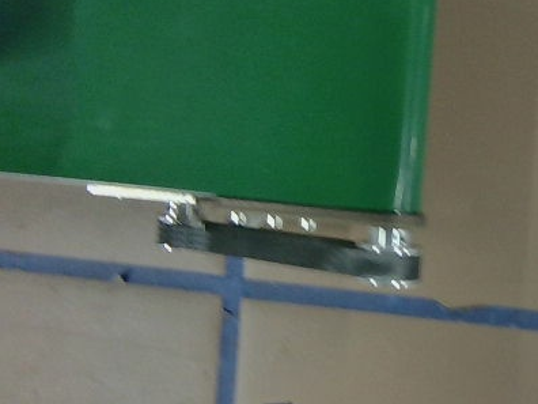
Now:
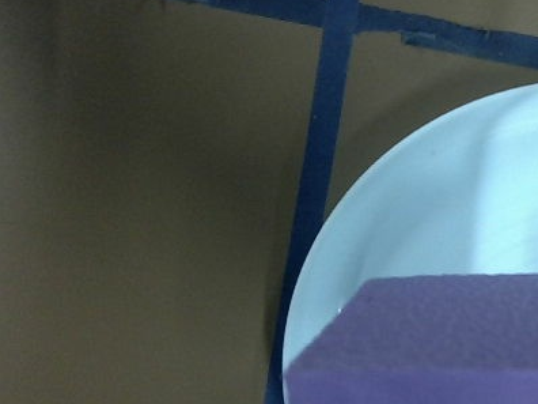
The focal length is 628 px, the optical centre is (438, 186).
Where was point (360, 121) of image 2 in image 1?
out of view
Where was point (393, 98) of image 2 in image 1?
out of view
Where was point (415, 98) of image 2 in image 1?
out of view
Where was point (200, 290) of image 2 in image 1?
out of view
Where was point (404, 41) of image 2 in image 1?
out of view
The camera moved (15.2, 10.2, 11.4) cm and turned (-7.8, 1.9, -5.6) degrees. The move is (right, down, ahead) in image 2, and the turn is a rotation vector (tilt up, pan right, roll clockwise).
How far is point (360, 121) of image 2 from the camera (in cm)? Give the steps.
Same point in image 1: out of view, so can't triangulate
Estimated depth ≈ 21.0 cm
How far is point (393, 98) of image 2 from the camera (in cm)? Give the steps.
Same point in image 1: out of view, so can't triangulate
Estimated depth ≈ 20.9 cm
